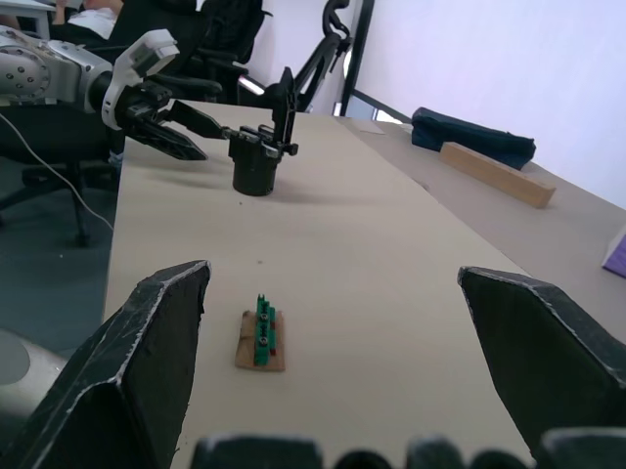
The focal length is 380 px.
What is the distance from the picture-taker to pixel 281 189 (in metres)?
0.452

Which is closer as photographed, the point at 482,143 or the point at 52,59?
the point at 52,59

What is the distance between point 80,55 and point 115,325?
0.469 metres

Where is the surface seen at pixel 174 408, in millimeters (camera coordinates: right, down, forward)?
(-28, 35, 75)

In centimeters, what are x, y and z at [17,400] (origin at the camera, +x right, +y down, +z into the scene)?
(-27.0, 15.0, 34.5)

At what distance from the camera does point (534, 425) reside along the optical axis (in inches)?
2.98

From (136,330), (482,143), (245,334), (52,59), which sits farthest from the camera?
(482,143)

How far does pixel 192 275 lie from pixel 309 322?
190mm

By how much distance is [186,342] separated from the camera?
83mm

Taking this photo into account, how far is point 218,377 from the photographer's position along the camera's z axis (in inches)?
8.55

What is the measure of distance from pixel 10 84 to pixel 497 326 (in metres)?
0.470

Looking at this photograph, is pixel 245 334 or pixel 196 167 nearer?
pixel 245 334

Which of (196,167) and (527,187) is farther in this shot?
(527,187)

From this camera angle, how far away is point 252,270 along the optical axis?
309mm

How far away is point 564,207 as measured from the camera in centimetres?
59.8

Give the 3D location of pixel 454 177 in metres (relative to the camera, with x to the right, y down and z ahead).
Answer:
(0.230, -0.093, 0.628)

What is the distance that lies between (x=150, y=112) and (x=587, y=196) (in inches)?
28.27

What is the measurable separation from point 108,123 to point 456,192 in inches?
18.15

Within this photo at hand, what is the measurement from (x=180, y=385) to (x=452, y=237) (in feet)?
1.292

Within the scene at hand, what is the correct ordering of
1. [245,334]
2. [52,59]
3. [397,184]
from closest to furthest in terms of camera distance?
[245,334] < [52,59] < [397,184]

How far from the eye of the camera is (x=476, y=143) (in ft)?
2.388

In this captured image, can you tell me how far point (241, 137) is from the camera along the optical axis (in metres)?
0.394

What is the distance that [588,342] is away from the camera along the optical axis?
6.3 cm
